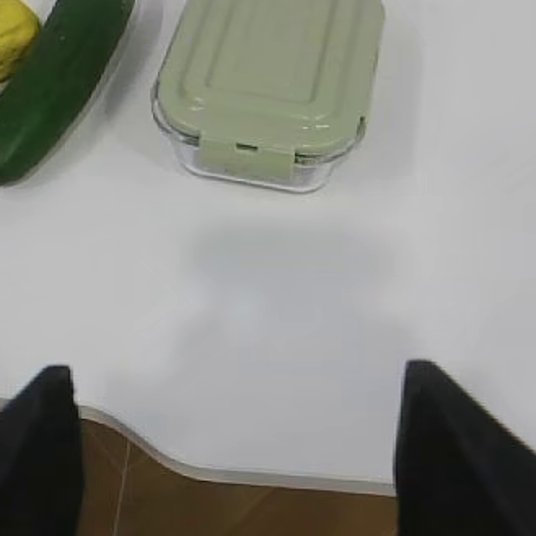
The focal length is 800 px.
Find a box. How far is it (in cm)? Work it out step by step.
Position in the image: (271, 61)
Endpoints: (167, 51), (374, 87)
Apparent size = sqrt((374 - 167)^2 + (87 - 51)^2) = 210 px
Real size: about 10.5 cm
Distance = focal length * real size / apparent size = 800 * 10.5 / 210 = 40.0 cm
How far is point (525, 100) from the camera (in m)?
0.46
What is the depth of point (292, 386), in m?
0.36
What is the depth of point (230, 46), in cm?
40.0
